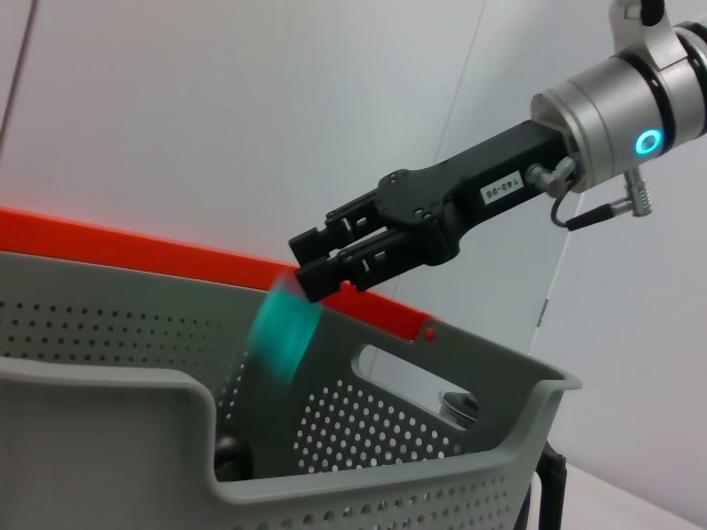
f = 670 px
For this image, determine the depth of the point at (618,498). (in centimeters) Roughly is fine. 85
camera to the point at (372,145) longer than camera to the point at (615,87)? yes
am i right that the point at (224,472) is further from camera than the point at (101,486) yes
How far off is the point at (224,472) from the point at (302,136), in centimeters? Roughly is fine. 26
what depth is the point at (302,136) at
(in centimeters) Roughly is fine. 53
